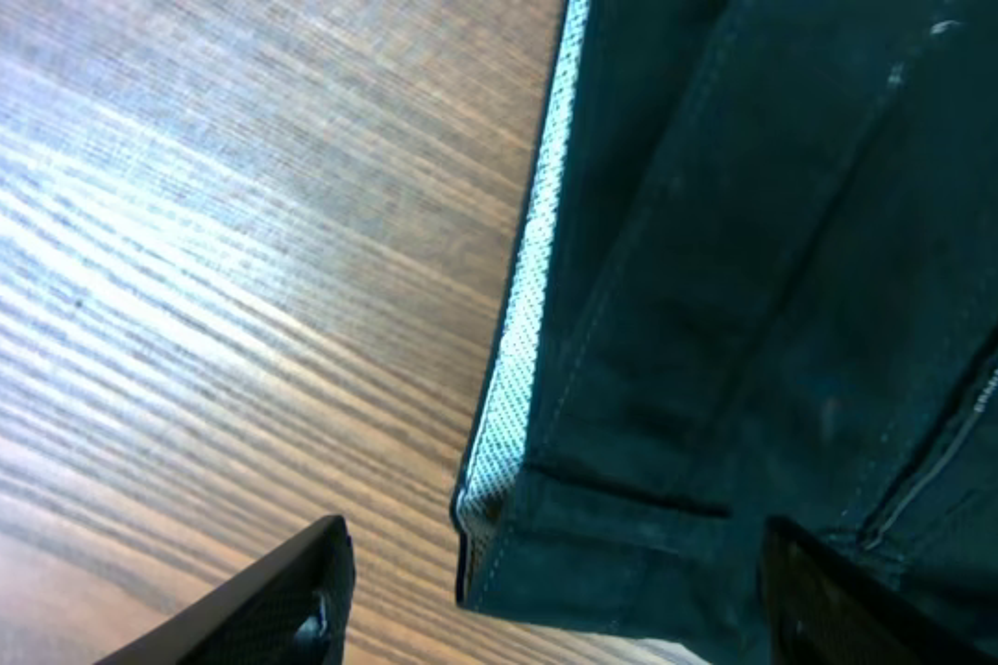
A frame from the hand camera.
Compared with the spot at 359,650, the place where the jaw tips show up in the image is higher.
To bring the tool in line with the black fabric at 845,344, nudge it right.
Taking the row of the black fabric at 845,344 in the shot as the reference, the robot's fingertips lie below it.
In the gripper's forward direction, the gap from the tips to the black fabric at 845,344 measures 5.8 cm.
